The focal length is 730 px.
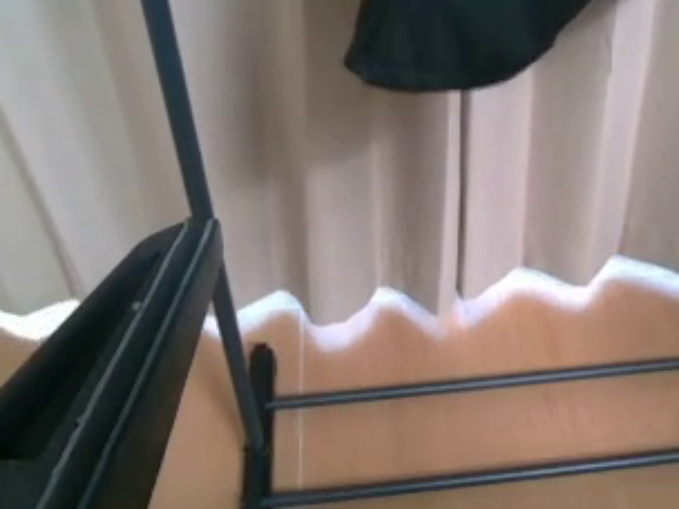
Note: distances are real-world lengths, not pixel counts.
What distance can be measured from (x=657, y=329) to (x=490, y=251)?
324 mm

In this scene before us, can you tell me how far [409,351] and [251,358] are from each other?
0.846 feet

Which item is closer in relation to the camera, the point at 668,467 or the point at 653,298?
the point at 668,467

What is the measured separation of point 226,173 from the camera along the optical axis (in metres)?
1.13

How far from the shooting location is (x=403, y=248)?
3.901ft

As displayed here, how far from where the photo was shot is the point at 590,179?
3.543 feet

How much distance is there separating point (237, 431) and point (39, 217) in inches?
18.25

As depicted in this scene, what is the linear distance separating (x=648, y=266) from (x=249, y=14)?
79.4 centimetres

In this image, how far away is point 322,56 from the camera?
3.282 ft

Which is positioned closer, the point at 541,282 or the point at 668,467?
the point at 668,467

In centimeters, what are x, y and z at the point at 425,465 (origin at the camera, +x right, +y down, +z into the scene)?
(12.5, 30.4, 103.4)

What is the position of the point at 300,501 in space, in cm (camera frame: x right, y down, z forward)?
(-5.1, 33.5, 99.1)

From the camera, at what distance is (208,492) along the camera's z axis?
3.338 feet

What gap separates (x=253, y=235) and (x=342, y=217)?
15.3 centimetres

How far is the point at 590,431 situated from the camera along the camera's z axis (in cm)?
105.2

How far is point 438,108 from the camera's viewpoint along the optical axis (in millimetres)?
1006

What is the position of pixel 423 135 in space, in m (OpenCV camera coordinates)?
(0.123, -0.173, 1.053)

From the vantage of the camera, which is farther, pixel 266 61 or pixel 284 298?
pixel 284 298

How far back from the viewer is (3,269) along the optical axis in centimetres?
127.1

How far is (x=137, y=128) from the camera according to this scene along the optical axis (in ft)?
3.65

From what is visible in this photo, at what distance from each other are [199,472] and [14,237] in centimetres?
49.8
